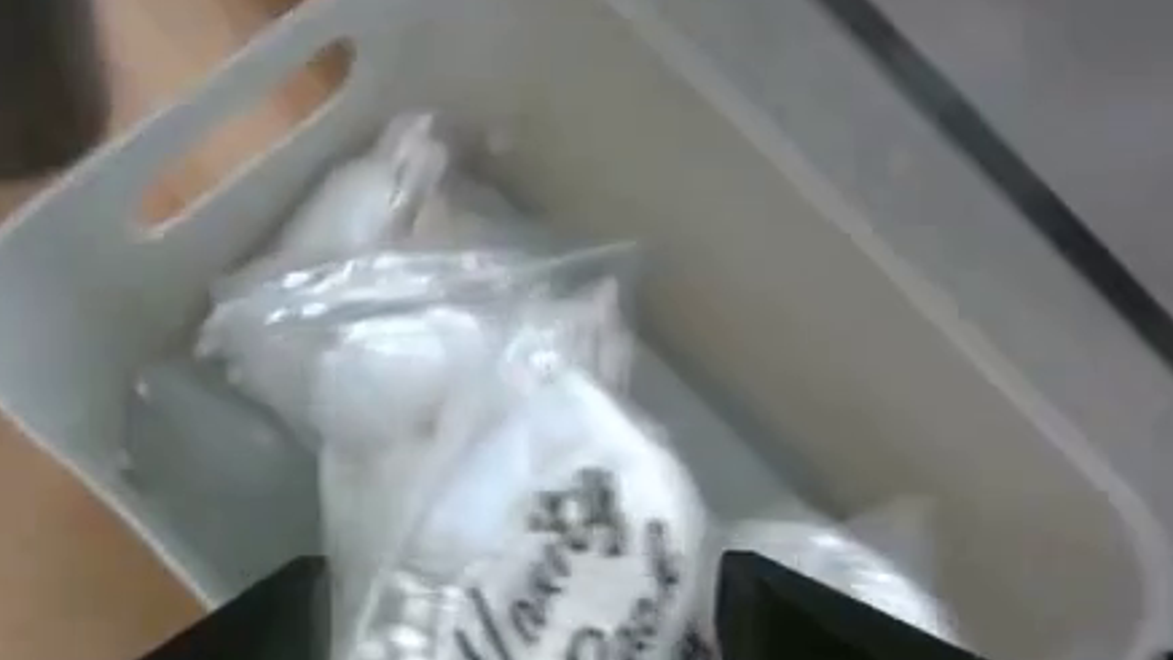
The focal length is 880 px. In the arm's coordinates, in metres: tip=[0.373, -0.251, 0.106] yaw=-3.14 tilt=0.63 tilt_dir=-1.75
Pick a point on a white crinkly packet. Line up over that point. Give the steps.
White crinkly packet: at (519, 607)
Where the gripper would land: (486, 626)
Gap right in the picture ≈ 0.006 m
Gap up in the picture ≈ 0.003 m
Picture right, in the arm's axes = (cos(yaw), sin(yaw)) = (cos(-3.14), sin(-3.14)) = (-1.000, -0.002)
Picture up, in the arm's axes = (-sin(yaw), cos(yaw)) = (0.002, -1.000)
Move = gap right × picture right + gap up × picture up = 0.006 × (-1.000, -0.002) + 0.003 × (0.002, -1.000) = (-0.006, -0.003) m
New position = tip + move = (0.373, -0.251) + (-0.006, -0.003) = (0.367, -0.254) m
Distance to move = √((-0.006)² + (-0.003)²) = 0.007 m
Already lined up (within 0.02 m)? 0.007 < 0.02, so yes
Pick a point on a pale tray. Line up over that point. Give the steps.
Pale tray: at (119, 275)
Where the gripper would land: (486, 626)
Gap right in the picture ≈ -0.070 m
Gap up in the picture ≈ 0.066 m
Picture right, in the arm's axes = (cos(yaw), sin(yaw)) = (cos(-3.14), sin(-3.14)) = (-1.000, -0.002)
Picture up, in the arm's axes = (-sin(yaw), cos(yaw)) = (0.002, -1.000)
Move = gap right × picture right + gap up × picture up = -0.070 × (-1.000, -0.002) + 0.066 × (0.002, -1.000) = (0.070, -0.066) m
New position = tip + move = (0.373, -0.251) + (0.070, -0.066) = (0.443, -0.317) m
Distance to move = √(0.070² + (-0.066)²) = 0.096 m
Already lined up (within 0.02 m)? 0.096 ≥ 0.02, so no
